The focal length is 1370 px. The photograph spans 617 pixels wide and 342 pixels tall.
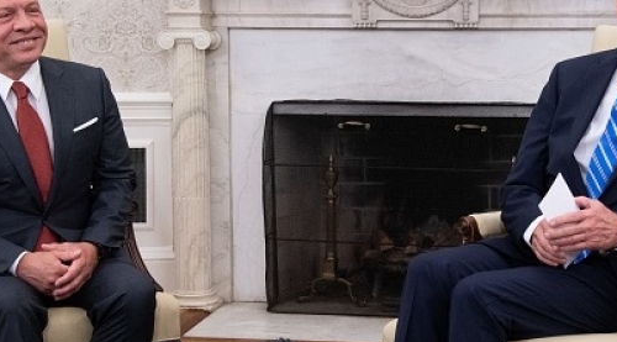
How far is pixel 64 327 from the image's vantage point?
3436mm

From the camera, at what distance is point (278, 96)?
5629 mm

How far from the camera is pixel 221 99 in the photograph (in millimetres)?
5663

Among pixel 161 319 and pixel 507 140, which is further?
pixel 507 140

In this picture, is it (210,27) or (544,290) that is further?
(210,27)

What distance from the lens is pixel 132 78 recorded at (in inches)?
226

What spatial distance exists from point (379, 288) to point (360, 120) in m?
0.70

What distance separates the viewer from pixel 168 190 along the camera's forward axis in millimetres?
5724

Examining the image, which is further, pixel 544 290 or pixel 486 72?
pixel 486 72

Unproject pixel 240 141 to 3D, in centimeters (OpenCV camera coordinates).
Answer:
(-28, -12, 569)

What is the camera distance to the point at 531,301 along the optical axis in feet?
10.3

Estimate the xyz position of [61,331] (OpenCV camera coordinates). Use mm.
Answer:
(-619, 401, 3432)

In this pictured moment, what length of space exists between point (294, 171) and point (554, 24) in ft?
3.92

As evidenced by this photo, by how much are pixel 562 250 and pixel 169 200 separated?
2.76m

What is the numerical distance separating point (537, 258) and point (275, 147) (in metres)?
2.30

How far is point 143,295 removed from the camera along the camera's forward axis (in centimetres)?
349

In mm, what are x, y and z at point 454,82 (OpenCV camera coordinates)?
(586, -356, 5470)

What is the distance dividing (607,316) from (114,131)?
1.45 metres

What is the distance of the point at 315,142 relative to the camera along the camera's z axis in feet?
18.5

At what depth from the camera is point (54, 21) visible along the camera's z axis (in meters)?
4.08

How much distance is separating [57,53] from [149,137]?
5.57 feet
